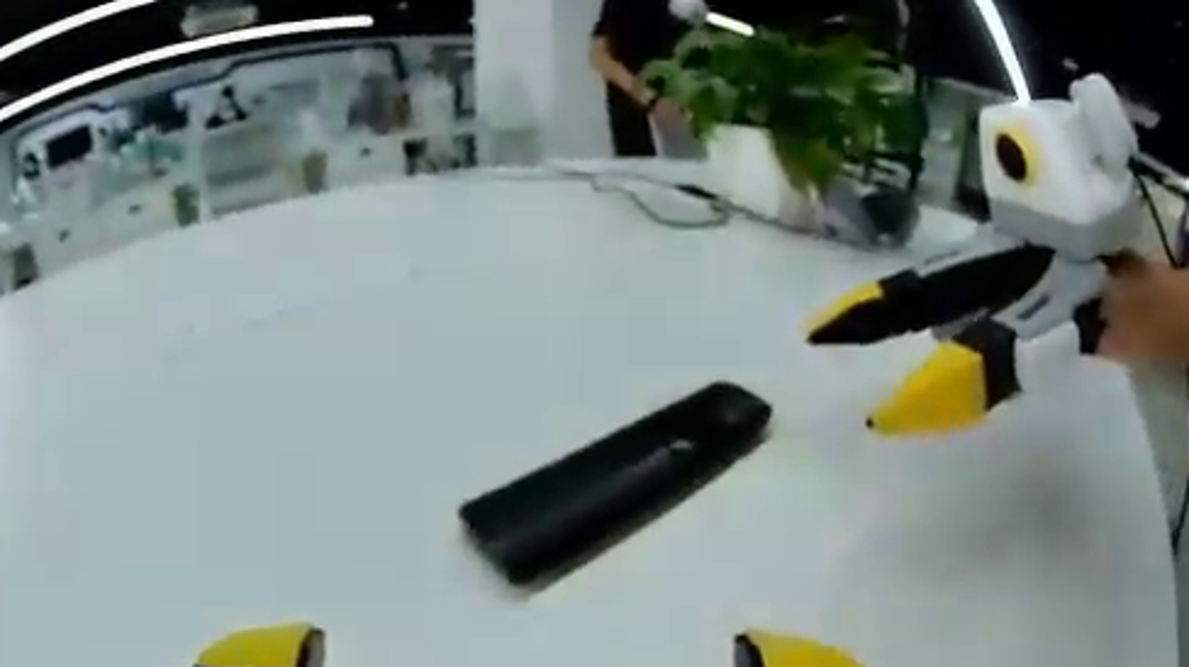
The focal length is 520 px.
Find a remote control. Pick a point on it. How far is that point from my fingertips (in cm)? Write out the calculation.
Where the fingertips would meet: pixel (527, 572), depth ≈ 12.4 cm
Remote control: pixel (615, 480), depth ≈ 19.0 cm
Forward = object depth - fingertip depth = 19.0 - 12.4 = 6.6 cm
Right of the fingertips ≈ 3.2 cm
Down from the fingertips ≈ -1.0 cm
Total distance = sqrt(forward^2 + right^2 + down^2) = sqrt(6.6^2 + 3.2^2 + (-1.0)^2) = 7.4 cm
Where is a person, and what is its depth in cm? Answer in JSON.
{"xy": [646, 6], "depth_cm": 123.7}
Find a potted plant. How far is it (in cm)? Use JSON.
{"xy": [802, 103], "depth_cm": 51.4}
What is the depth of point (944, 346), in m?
0.151
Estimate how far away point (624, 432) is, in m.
0.213
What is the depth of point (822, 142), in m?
0.534
